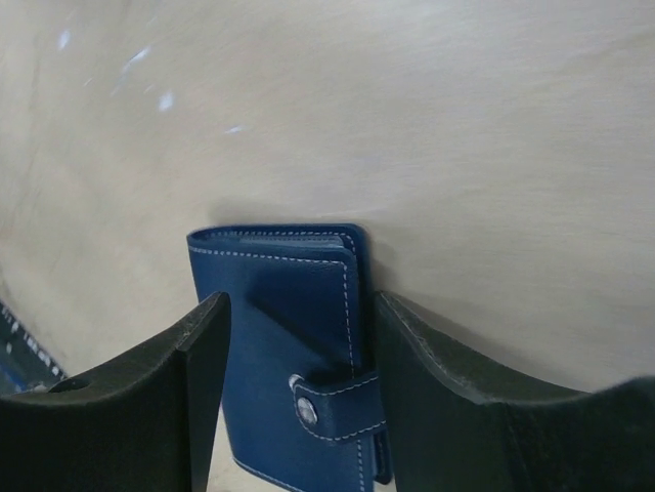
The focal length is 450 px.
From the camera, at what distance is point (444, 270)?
13.9 centimetres

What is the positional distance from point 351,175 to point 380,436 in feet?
0.295

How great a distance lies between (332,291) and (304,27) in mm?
84

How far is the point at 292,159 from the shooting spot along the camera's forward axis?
0.510 feet

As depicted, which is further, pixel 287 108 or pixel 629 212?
pixel 287 108

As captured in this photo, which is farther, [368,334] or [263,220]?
[263,220]

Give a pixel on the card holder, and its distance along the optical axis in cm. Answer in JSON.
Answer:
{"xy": [293, 308], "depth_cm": 15.6}

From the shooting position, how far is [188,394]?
0.092 meters

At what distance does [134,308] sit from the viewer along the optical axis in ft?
0.772

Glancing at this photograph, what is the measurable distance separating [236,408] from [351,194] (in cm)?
10.6

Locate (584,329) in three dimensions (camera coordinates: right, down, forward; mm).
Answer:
(70, 23, 123)

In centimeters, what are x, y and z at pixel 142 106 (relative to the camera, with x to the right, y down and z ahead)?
(-7.9, -6.0, 18.6)

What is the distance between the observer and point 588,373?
126 mm

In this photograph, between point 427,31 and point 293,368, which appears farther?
point 293,368

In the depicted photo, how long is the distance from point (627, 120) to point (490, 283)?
5.3cm

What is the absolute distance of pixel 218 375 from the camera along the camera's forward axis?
122mm

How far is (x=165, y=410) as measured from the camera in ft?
0.255

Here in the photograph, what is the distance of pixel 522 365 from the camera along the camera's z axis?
0.135 metres
